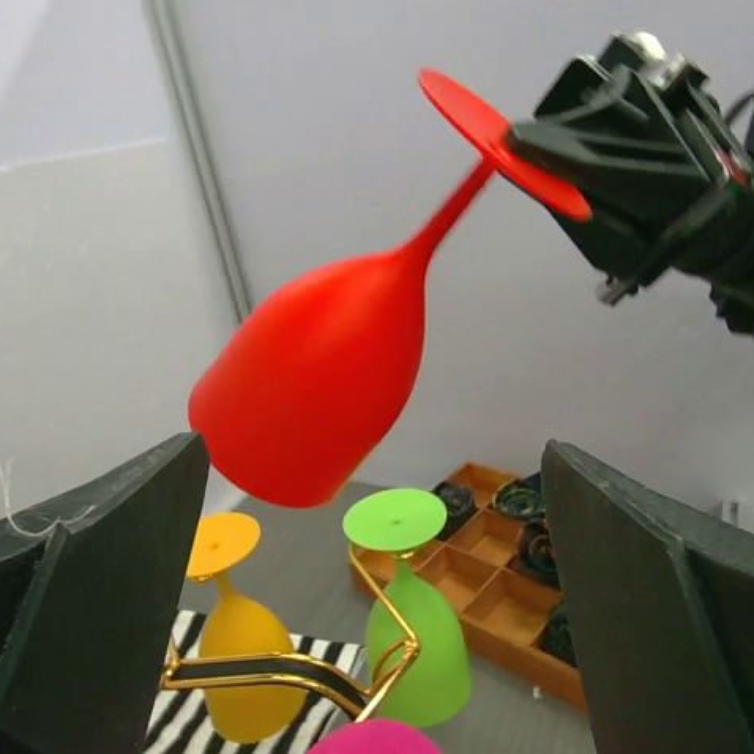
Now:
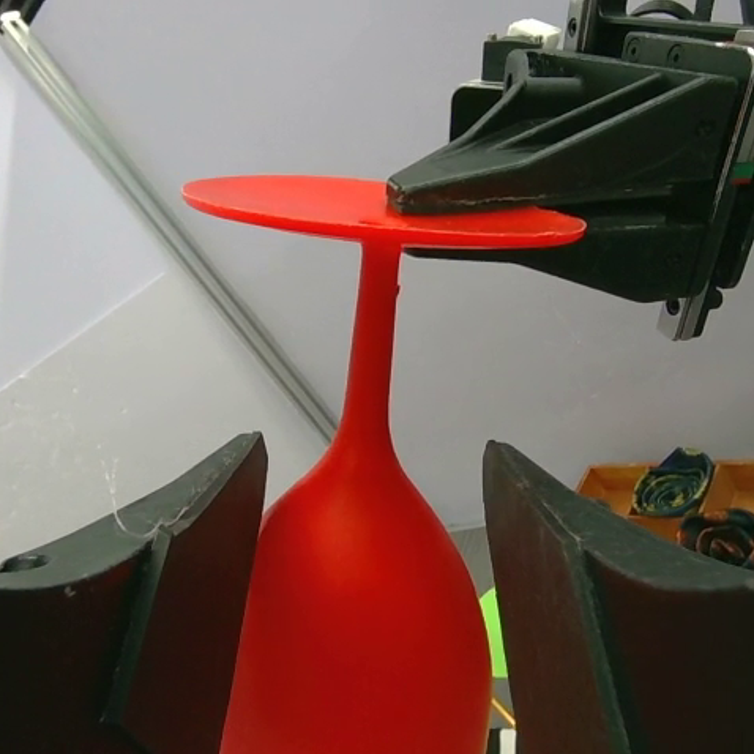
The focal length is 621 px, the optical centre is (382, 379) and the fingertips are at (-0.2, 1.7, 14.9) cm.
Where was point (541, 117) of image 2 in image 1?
[613, 127]
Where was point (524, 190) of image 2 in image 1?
[576, 175]
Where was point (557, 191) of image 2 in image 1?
[591, 186]
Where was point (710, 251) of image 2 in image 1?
[645, 261]
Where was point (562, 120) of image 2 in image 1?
[619, 144]
